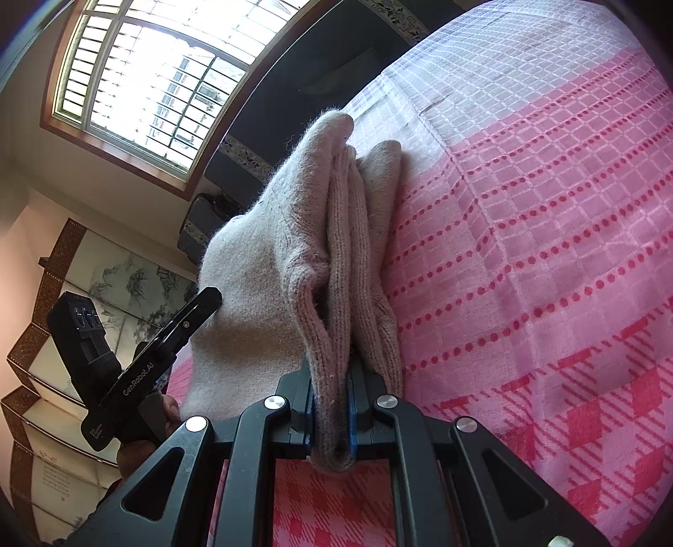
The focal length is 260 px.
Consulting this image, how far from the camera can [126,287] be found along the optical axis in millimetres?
1687

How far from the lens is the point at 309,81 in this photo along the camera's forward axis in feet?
2.769

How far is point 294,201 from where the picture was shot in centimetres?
13.7

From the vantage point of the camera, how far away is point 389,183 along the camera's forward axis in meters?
0.158

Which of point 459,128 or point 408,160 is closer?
point 459,128

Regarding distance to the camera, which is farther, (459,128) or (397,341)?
(459,128)

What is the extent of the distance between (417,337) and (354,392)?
42 millimetres

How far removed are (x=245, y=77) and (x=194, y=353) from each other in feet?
4.875

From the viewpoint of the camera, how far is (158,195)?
5.037 feet

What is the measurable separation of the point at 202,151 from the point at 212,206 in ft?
1.228

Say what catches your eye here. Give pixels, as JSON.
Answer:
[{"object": "folding painted screen", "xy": [105, 263]}]

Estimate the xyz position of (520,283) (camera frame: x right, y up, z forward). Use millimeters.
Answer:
(69, 2, 79)

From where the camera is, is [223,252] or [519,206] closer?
[519,206]

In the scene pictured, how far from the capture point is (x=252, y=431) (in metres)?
0.065

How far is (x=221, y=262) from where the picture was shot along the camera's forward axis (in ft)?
0.746

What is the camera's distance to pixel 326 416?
3.37 inches

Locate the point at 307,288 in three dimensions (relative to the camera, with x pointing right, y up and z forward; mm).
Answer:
(-12, 0, 107)

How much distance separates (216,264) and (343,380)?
192mm
